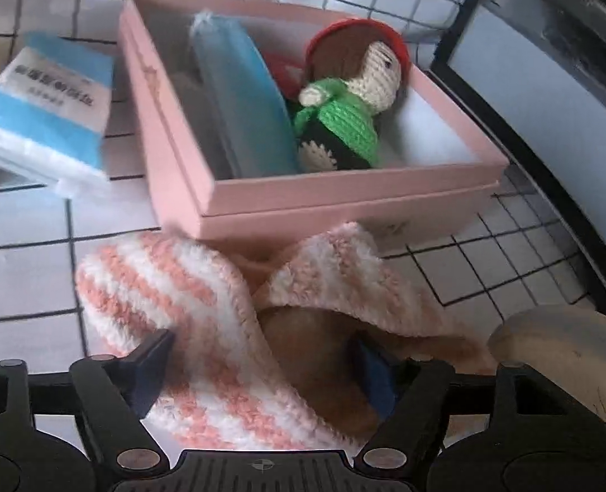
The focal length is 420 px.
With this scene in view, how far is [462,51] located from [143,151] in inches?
13.97

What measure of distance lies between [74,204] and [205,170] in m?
0.098

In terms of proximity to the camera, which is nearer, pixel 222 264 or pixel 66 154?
pixel 222 264

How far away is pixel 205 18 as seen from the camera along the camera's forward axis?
25.5 centimetres

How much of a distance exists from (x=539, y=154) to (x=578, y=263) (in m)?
0.109

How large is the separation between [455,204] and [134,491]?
0.757ft

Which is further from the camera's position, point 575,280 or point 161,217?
point 575,280

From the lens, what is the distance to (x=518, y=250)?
1.010 feet

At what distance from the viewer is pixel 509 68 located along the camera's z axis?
0.351m

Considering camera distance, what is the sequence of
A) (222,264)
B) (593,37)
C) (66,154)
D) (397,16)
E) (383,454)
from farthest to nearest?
(397,16) > (593,37) > (66,154) > (222,264) > (383,454)

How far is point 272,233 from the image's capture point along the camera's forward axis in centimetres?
17.6

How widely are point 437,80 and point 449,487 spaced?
45.0 cm

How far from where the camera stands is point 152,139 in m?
0.191

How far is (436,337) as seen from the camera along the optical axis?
13.9cm

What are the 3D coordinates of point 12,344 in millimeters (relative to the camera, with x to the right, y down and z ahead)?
(-118, 42, 139)

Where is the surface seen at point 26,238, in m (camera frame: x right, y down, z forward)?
(-0.132, -0.003, 0.170)

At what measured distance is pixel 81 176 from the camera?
181mm

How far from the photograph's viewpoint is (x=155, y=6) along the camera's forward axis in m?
0.239

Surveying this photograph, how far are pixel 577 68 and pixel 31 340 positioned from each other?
16.99 inches

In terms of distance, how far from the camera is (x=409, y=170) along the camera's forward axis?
0.615 feet

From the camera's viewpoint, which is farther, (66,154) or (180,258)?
(66,154)

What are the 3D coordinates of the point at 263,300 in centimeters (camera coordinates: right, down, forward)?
(-1.2, 1.7, 13.0)

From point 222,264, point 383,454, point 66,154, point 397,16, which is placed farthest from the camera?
point 397,16
